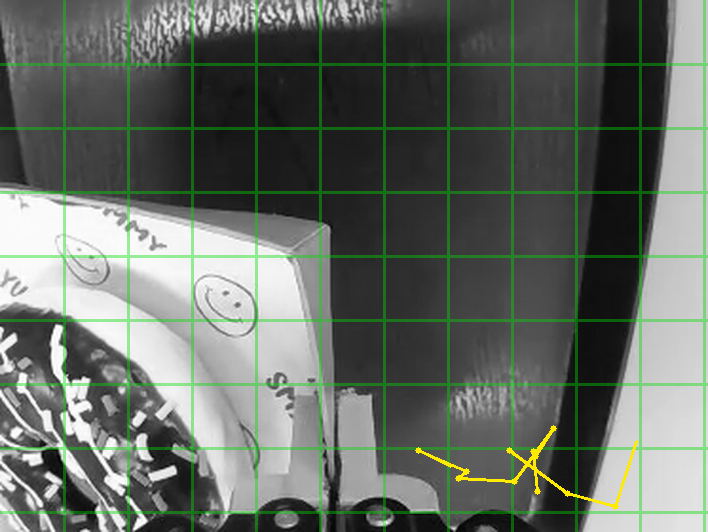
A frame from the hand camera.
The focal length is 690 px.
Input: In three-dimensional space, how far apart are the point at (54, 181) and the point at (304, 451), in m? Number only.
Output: 0.22
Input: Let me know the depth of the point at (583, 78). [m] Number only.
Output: 0.25
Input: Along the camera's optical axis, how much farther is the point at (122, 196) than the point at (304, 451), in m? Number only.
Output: 0.16
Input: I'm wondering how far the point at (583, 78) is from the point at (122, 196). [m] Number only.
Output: 0.20
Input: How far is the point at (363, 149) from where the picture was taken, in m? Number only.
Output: 0.27
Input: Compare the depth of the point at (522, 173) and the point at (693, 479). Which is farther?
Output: point at (693, 479)
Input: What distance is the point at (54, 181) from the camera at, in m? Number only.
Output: 0.29
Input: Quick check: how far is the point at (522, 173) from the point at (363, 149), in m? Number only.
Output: 0.07
